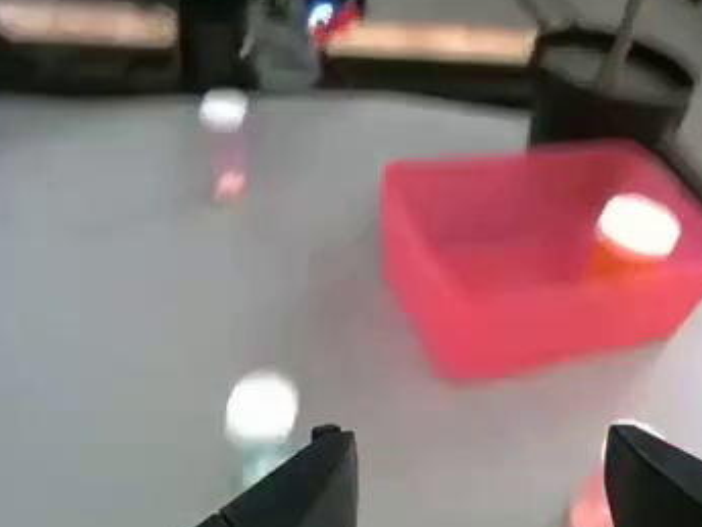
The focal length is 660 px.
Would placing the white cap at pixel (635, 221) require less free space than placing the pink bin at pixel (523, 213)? yes
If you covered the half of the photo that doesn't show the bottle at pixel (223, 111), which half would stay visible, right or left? left
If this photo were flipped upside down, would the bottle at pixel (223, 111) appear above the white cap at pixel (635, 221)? no
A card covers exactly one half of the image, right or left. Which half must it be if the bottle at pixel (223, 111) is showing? right
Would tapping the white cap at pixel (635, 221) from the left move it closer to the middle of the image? no
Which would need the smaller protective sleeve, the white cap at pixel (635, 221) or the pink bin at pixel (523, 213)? the white cap
